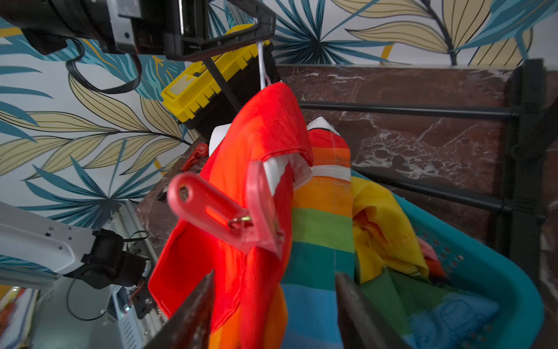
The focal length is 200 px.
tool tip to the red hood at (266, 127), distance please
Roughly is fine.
8 cm.
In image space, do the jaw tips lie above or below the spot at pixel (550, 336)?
Above.
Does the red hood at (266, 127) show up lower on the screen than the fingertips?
No.
